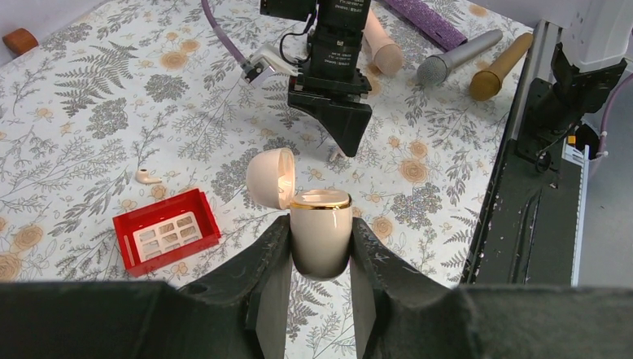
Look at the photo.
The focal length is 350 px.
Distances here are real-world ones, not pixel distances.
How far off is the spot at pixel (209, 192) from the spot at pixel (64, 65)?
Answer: 315mm
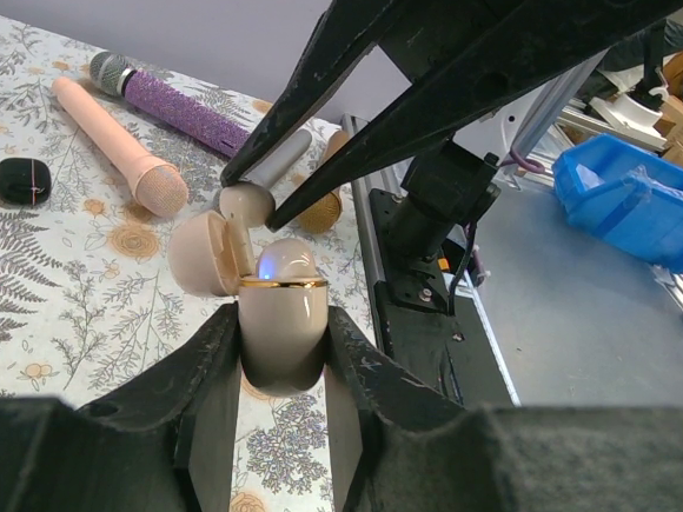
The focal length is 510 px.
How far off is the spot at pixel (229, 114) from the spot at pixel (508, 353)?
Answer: 460mm
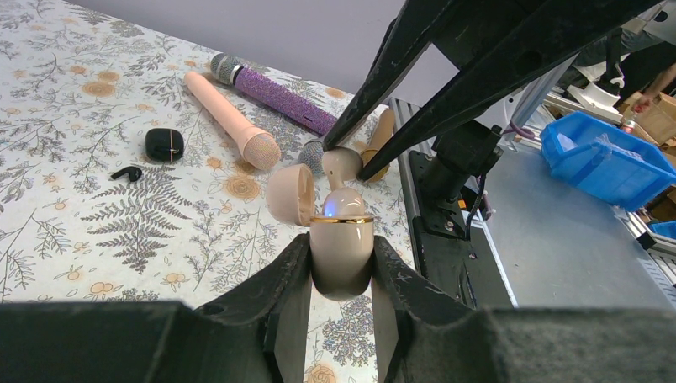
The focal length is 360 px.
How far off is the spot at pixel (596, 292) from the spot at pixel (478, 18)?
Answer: 566mm
